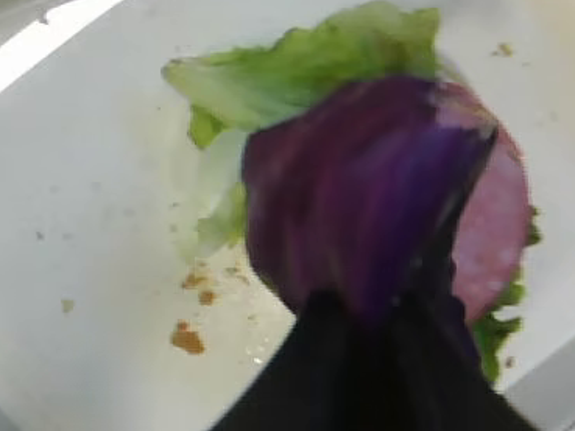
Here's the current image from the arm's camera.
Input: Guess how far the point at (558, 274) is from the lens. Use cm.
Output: Approximately 25.5 cm
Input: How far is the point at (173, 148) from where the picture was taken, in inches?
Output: Approximately 9.5 in
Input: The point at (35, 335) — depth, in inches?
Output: Approximately 10.0 in
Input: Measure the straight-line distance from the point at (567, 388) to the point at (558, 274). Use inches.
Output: Approximately 1.5 in
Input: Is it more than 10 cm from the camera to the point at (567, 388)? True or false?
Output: True
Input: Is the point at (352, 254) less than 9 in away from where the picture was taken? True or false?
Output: True
